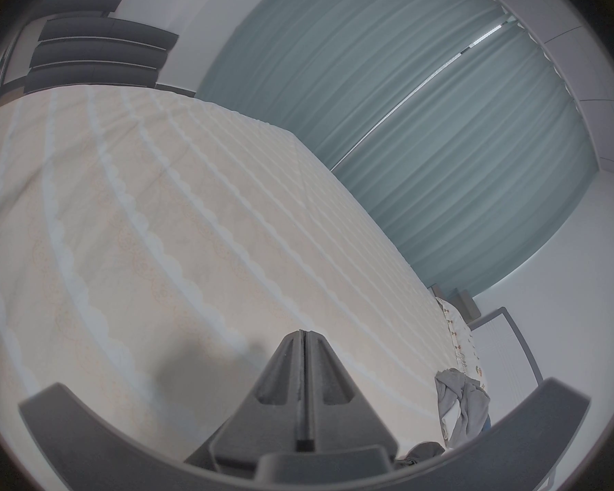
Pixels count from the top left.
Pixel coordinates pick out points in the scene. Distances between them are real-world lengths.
Prompt: How far are pixel column 290, row 111 and pixel column 294, row 85 from each other?
Response: The direct distance between pixel column 290, row 111 and pixel column 294, row 85 works out to 21 centimeters.

Prompt: What's the as-the-crow-flies distance from pixel column 296, row 91 to pixel column 245, row 350?
Response: The distance separating pixel column 296, row 91 and pixel column 245, row 350 is roughly 154 centimeters.

Prompt: At what distance from the camera does pixel column 296, row 91 appear?
Response: Pixel column 296, row 91 appears at a camera distance of 106 centimeters.

Prompt: Are the camera and pixel column 421, row 133 more than 200 centimeters apart? True or false?
Response: false

Prompt: Can you tell how far pixel column 294, row 85 is from the camera?
Response: The camera's distance to pixel column 294, row 85 comes out to 104 centimeters.

Prompt: Between pixel column 421, row 133 and pixel column 315, row 90, what's the distance?
Response: A straight line from pixel column 421, row 133 to pixel column 315, row 90 would be 79 centimeters long.

Prompt: I'd like the distance from the camera to pixel column 290, row 111.
Response: The z-distance from the camera to pixel column 290, row 111 is 114 centimeters.

Prompt: Checking: how far is pixel column 320, row 226 from my camera right now?
Response: The camera sees pixel column 320, row 226 at a depth of 39 centimeters.

